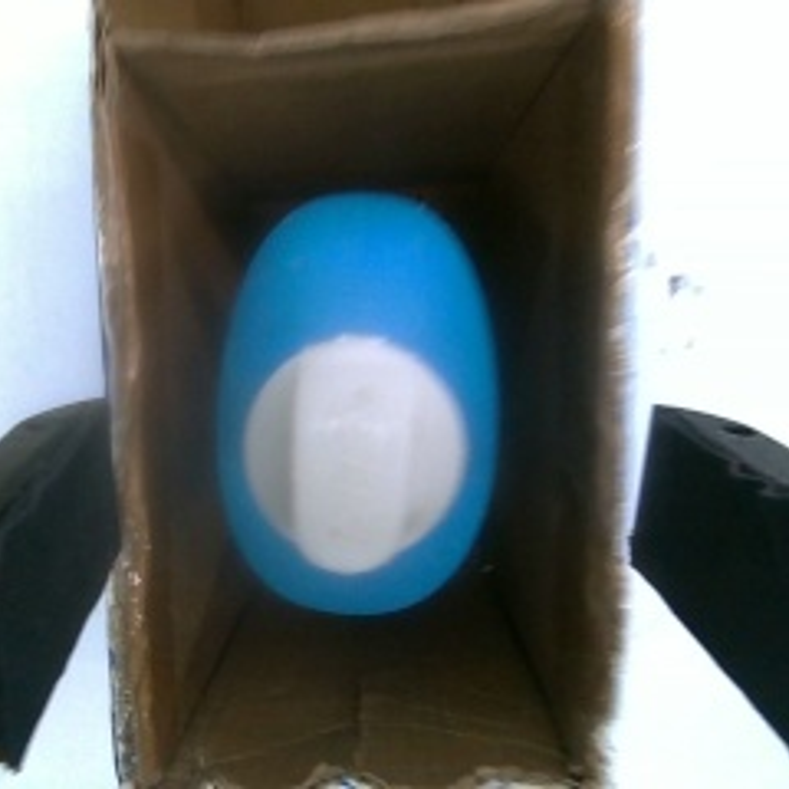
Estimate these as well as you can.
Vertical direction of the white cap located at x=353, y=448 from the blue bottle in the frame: down
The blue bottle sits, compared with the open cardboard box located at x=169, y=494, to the right in the photo.
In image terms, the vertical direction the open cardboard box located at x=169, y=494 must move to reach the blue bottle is up.
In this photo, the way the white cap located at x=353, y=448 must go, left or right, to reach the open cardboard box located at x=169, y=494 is left.
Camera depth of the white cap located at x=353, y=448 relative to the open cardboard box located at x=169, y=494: closer.
